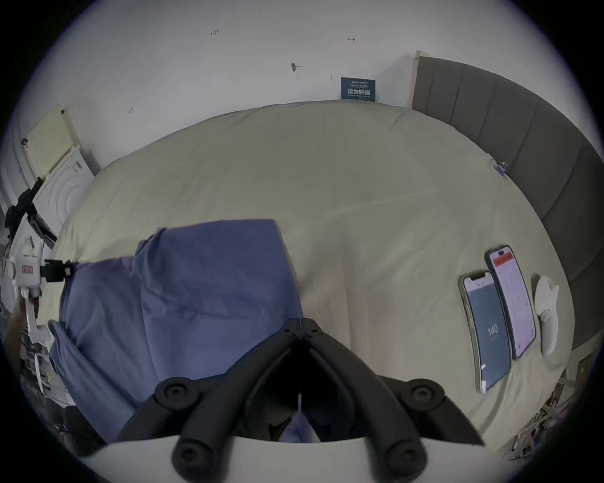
- Pixel [357, 280] is how far from the camera, in centimetres? Tell me briefly.
- Its depth is about 16.6cm.
- Quick one: depth of pixel [330, 356], in centimetres? Tell me briefly.
- I'd estimate 6.7cm.
- Pixel [254, 112] — depth, in centimetres? Tell me briefly.
- Roughly 59.6cm.
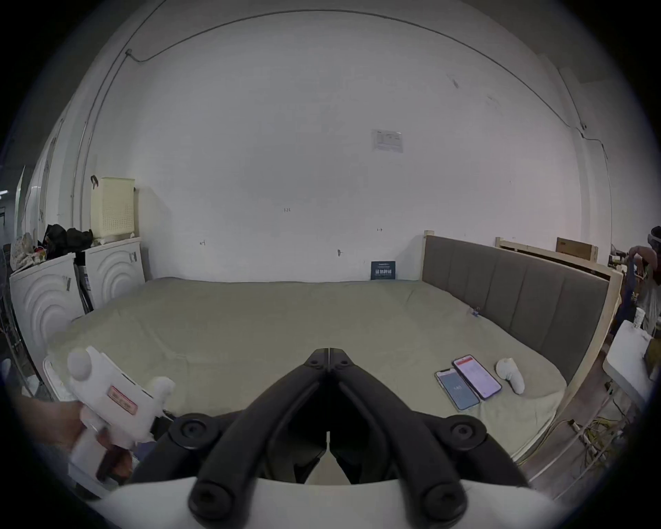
- Pixel [174, 354] is how far from the camera, in centimetres? Tell me briefly.
- Its depth is about 43.1cm.
- Quick one: depth of pixel [410, 223], in centimetres? Tell me briefly.
- I'd estimate 127.1cm.
- Pixel [244, 114] — depth, in centimetres? Tell me briefly.
- Roughly 101.6cm.
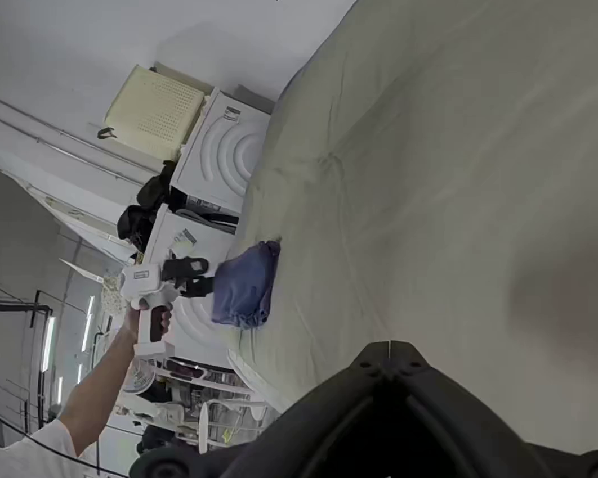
- Pixel [533, 359] is how far from the camera, in centimetres? Tell me briefly.
- Its depth is about 12.3cm.
- Quick one: depth of pixel [234, 55], in centimetres? Tell me briefly.
- I'd estimate 138.8cm.
- Pixel [351, 165] — depth, in centimetres? Tell me briefly.
- Roughly 38.8cm.
